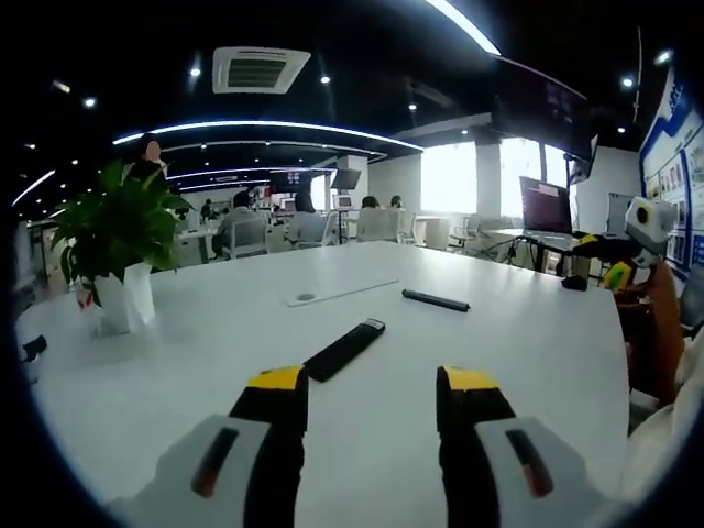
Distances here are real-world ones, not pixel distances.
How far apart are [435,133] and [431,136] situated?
0.148 meters

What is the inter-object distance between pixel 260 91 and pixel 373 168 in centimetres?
480.4

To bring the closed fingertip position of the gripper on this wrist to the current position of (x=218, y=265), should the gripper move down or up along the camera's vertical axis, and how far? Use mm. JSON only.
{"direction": "up", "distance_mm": 57}

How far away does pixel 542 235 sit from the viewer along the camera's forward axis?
708 mm

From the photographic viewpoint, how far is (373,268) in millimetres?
728

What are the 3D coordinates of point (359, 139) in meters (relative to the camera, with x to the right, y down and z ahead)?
(-0.205, -3.193, 5.157)

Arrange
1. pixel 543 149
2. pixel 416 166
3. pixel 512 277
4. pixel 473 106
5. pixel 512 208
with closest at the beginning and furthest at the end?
pixel 512 277 < pixel 543 149 < pixel 473 106 < pixel 512 208 < pixel 416 166

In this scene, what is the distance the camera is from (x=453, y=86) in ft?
8.254

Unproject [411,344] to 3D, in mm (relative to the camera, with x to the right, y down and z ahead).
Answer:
(65, 112, 319)

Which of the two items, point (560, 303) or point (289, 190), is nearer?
point (560, 303)

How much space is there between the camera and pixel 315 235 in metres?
2.641

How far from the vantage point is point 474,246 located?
4.197 meters

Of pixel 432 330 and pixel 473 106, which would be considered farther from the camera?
pixel 473 106

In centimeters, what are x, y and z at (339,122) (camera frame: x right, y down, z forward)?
(-56.0, -288.6, 396.1)

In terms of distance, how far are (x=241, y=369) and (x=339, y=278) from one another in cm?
40.5

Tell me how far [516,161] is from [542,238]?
13.729ft

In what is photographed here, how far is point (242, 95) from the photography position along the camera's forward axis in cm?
236.1

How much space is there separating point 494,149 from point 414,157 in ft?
7.033

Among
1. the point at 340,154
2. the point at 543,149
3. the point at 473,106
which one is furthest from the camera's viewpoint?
the point at 340,154

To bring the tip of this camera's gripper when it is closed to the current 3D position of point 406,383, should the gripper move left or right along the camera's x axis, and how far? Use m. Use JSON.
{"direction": "right", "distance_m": 0.047}

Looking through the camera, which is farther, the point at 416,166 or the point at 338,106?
the point at 416,166

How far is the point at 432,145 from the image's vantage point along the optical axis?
16.167ft

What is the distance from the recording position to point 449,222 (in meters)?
4.670

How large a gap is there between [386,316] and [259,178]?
22.433 ft

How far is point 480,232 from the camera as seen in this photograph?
13.434ft

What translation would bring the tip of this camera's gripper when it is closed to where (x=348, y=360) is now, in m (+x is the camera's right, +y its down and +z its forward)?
(-0.022, 0.068, 0.154)

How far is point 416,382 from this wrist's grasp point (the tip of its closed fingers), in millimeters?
155
